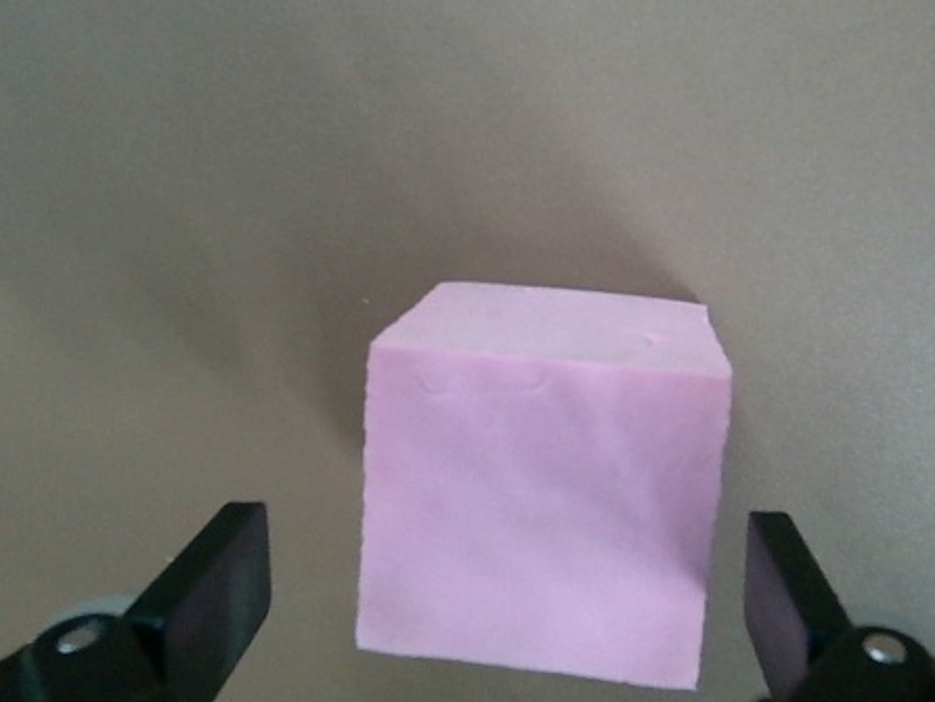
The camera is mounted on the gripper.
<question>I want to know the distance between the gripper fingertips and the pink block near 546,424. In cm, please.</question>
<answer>About 4.2 cm.</answer>
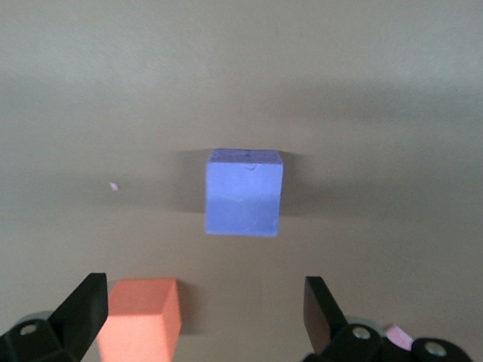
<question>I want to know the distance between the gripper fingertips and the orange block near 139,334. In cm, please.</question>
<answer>About 17.9 cm.</answer>
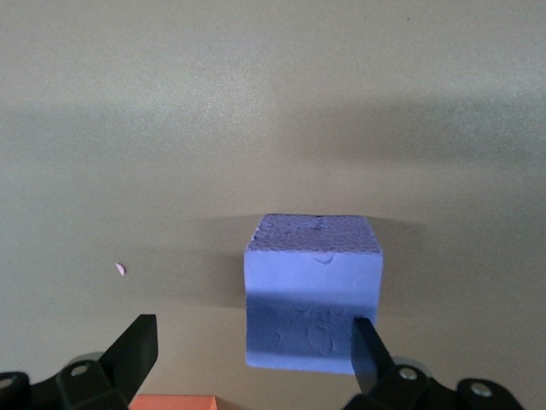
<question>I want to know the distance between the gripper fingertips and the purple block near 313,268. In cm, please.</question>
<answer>About 5.0 cm.</answer>
